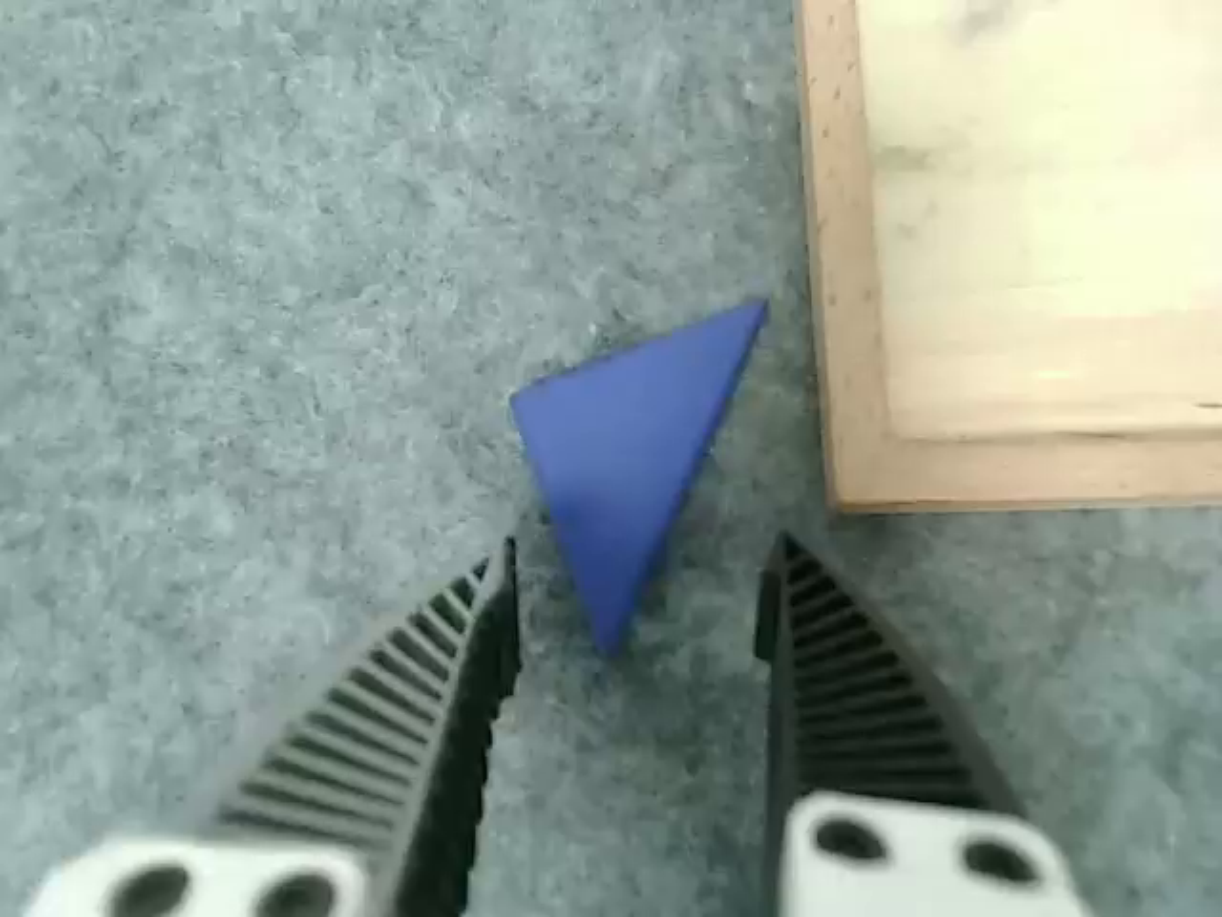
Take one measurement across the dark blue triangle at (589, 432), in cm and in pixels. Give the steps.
Physical span ≈ 2.9 cm
Endpoints: (511, 397), (694, 479)
Span in pixels = √((694 - 511)² + (479 - 397)²) = 201 px
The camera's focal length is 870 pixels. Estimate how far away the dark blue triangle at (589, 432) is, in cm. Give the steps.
Depth = focal length × physical span / span in pixels = 870 × 2.9 / 201 = 12.6 cm
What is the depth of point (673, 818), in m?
0.13
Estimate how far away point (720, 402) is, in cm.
12.7
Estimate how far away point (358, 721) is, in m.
0.09
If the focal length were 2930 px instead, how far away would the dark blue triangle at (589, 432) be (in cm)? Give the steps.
Depth = focal length × physical span / span in pixels = 2930 × 2.9 / 201 = 42.3 cm
